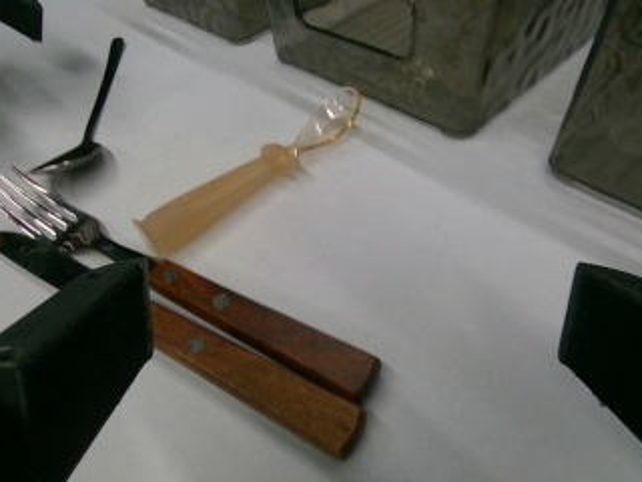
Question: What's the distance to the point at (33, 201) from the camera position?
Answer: The distance from the camera to the point at (33, 201) is 0.206 m.

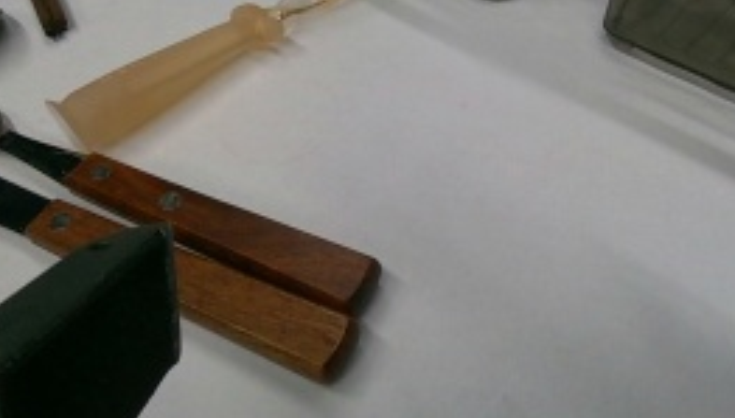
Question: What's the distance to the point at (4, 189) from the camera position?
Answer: The distance from the camera to the point at (4, 189) is 0.183 m.

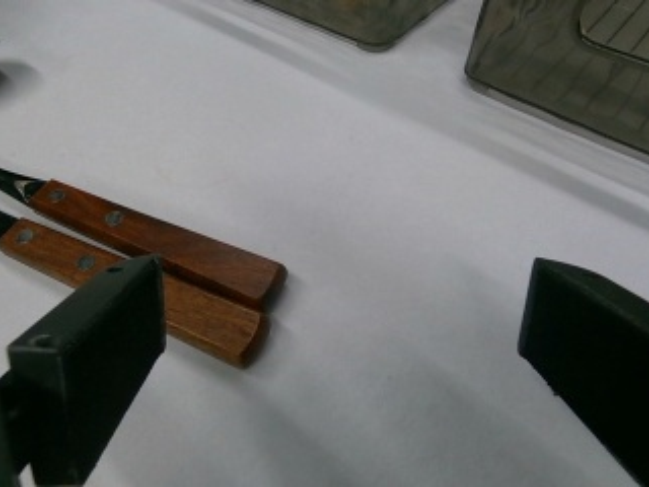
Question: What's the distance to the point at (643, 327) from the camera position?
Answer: The distance from the camera to the point at (643, 327) is 0.065 m.

